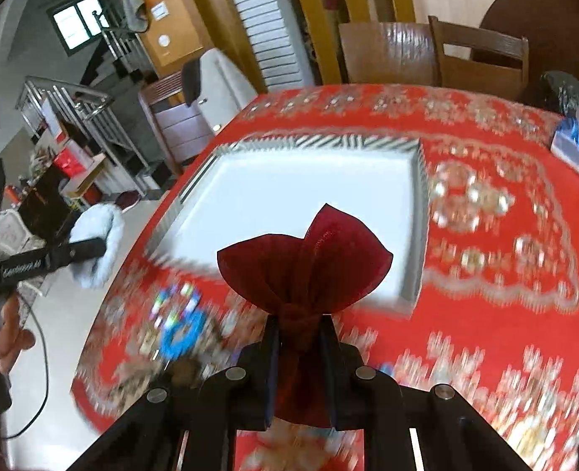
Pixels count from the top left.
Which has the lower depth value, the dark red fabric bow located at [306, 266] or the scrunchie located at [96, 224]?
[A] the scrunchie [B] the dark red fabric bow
B
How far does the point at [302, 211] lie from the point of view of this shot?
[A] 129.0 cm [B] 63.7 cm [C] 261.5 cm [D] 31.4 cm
D
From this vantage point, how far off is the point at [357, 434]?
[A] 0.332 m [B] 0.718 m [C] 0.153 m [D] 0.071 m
C
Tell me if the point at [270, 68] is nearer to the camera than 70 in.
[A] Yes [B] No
A
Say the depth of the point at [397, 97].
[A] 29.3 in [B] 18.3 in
B
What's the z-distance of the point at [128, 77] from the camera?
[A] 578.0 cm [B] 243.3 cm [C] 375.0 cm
B
